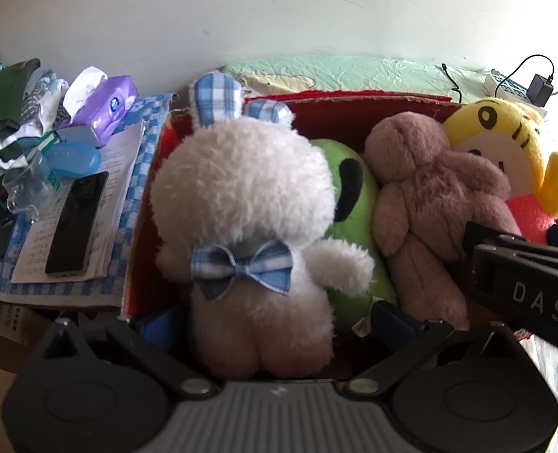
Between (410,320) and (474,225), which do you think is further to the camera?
(474,225)

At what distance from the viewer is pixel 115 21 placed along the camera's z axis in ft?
1.26

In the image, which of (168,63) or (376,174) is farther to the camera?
(168,63)

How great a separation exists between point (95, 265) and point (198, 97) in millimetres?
245

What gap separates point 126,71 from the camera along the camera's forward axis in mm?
488

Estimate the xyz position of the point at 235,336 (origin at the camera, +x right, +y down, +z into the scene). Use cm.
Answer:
(-1.8, 4.6, 11.4)

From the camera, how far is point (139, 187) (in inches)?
13.53

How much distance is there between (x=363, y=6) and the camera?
0.41 metres

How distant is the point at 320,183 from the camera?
0.10m

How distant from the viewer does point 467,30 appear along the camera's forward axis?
412 mm

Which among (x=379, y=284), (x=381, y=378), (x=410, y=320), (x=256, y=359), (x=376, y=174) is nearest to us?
(x=381, y=378)

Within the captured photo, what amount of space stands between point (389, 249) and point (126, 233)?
286 mm

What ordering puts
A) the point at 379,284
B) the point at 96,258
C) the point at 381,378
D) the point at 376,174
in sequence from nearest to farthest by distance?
the point at 381,378
the point at 379,284
the point at 376,174
the point at 96,258

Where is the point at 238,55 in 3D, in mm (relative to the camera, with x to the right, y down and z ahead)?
(-82, -346, 498)

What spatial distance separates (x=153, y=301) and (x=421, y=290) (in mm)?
139

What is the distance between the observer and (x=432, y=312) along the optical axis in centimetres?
12.5

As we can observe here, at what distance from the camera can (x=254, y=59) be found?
0.51 metres

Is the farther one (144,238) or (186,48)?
(186,48)

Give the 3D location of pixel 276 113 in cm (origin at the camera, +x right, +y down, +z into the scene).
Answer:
(-0.2, -6.6, 16.0)

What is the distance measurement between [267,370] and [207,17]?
0.57m

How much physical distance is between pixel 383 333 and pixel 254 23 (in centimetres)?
55.4

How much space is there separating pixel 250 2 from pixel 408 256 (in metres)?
0.52

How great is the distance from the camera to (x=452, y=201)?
133mm
